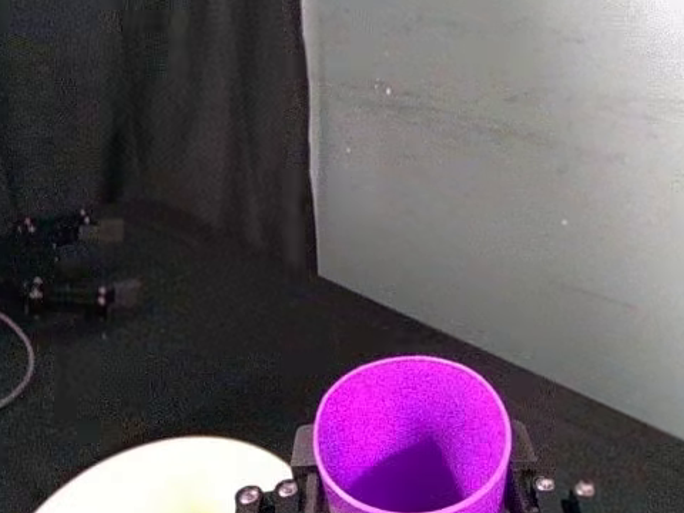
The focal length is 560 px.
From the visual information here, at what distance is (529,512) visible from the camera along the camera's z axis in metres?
0.135

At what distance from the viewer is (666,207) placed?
25.13 inches

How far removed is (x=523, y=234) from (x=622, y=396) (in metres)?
0.258

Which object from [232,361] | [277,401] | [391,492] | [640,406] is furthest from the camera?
[640,406]

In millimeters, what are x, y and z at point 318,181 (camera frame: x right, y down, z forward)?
(-43, -141, 1053)

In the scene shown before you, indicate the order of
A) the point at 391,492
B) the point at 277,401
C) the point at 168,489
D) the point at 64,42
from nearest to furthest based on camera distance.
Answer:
the point at 391,492 < the point at 168,489 < the point at 277,401 < the point at 64,42

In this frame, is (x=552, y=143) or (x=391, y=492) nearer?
(x=391, y=492)

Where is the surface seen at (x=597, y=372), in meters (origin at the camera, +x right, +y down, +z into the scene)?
(0.356, 0.162, 0.764)

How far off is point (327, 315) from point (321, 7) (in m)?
0.590

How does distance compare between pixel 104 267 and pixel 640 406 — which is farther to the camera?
pixel 640 406

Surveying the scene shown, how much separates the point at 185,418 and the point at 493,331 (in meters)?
0.552

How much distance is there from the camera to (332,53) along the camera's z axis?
3.082ft

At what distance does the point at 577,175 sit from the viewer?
702 mm

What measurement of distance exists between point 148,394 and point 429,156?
552 mm

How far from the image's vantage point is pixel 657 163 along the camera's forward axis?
2.069ft

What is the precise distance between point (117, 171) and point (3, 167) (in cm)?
15.6

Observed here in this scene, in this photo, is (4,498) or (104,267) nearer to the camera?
(4,498)

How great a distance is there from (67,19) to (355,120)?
44.6 cm

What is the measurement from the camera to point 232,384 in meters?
0.484

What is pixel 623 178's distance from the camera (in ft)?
2.176

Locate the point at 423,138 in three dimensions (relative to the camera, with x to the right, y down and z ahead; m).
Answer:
(0.127, -0.181, 0.854)

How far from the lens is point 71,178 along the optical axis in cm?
86.6

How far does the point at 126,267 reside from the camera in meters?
0.681
